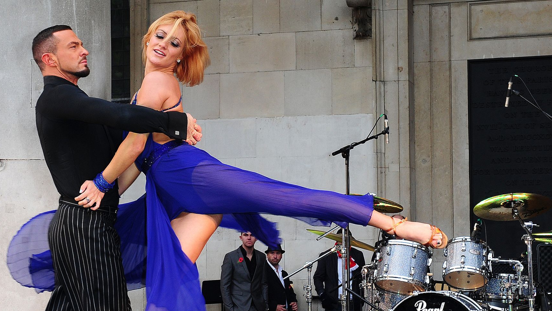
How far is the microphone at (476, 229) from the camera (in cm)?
715.6
